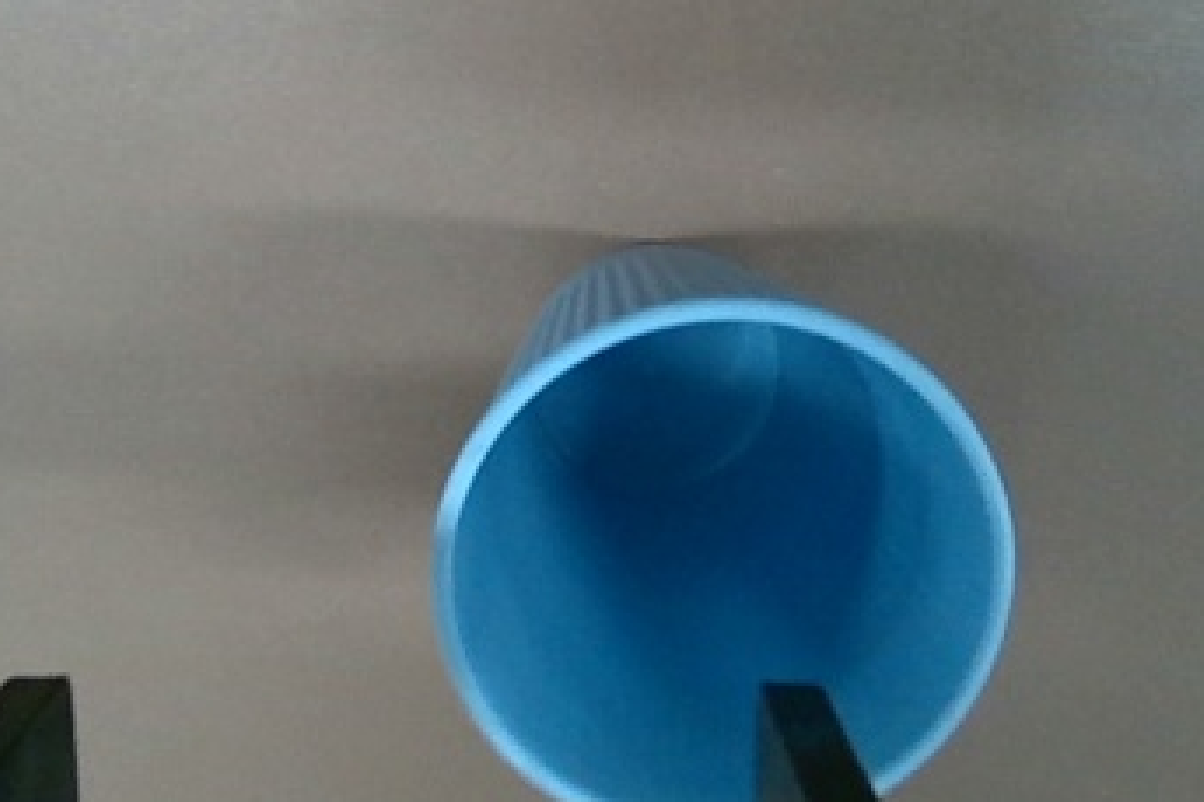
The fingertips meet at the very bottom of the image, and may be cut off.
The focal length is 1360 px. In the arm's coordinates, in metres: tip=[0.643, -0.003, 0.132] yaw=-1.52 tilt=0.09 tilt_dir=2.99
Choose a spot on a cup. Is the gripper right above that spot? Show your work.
Cup: pixel (715, 495)
Going straight down, the gripper lands at: (462, 438)
Error right in the image ~ 0.055 m
Error up in the image ~ -0.010 m
Image right, in the arm's axes = (cos(yaw), sin(yaw)) = (cos(-1.52), sin(-1.52)) = (0.051, -0.999)
Image up, in the arm's axes = (-sin(yaw), cos(yaw)) = (0.999, 0.051)
Move = error right * image right + error up * image up = 0.055 * (0.051, -0.999) + (-0.010) * (0.999, 0.051) = (-0.007, -0.055) m
Target = tip + move = (0.643, -0.003) + (-0.007, -0.055) = (0.636, -0.058) m
Length of the move = sqrt((-0.007)**2 + (-0.055)**2) = 0.055 m
Lined up (within 0.02 m)? 0.055 >= 0.02, so no
